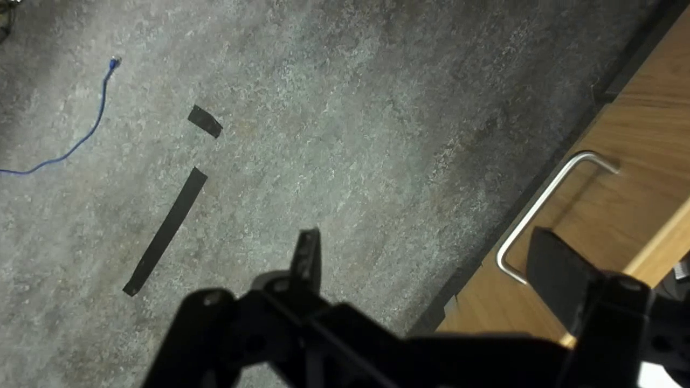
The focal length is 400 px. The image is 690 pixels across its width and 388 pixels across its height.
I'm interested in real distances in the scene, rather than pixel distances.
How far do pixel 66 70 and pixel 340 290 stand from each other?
39.39 inches

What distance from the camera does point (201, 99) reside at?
1.089 metres

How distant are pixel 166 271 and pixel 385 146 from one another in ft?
2.543

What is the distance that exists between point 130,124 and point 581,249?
1.187 meters

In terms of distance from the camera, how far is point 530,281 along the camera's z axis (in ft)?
0.523

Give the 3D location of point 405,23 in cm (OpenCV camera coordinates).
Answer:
(14.5, -42.4, 98.0)

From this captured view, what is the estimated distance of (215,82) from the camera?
1.074 meters

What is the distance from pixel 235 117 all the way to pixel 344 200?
0.377m

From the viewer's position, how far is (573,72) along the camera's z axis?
956 millimetres

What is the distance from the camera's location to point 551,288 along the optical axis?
0.142m

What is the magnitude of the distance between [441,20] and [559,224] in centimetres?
80.8

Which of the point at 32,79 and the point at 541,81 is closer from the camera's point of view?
the point at 541,81

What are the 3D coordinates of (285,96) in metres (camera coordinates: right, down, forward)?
(-0.164, -0.264, 1.058)

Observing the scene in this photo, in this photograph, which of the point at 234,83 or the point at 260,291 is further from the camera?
the point at 234,83

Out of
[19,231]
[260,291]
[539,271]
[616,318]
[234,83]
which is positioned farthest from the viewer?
[19,231]

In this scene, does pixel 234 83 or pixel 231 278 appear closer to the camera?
pixel 234 83

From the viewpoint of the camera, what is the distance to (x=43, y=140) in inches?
46.41

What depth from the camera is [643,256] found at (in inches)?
8.53

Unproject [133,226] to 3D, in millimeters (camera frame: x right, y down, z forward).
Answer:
(-648, 97, 1206)

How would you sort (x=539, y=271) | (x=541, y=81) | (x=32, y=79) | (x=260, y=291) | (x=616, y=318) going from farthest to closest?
1. (x=32, y=79)
2. (x=541, y=81)
3. (x=539, y=271)
4. (x=260, y=291)
5. (x=616, y=318)

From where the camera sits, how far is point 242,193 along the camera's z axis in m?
1.136

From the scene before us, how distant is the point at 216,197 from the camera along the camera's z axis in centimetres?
114.9

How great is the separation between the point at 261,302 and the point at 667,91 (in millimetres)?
312
